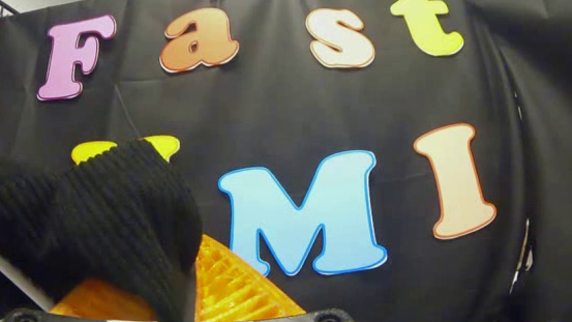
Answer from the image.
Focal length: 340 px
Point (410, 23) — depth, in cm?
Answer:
86.0 centimetres
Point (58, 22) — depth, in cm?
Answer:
79.5 centimetres
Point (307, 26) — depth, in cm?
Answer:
83.8 centimetres
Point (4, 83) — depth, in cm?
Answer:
71.9 centimetres
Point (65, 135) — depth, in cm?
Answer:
72.0 centimetres
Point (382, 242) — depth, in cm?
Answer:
68.8 centimetres
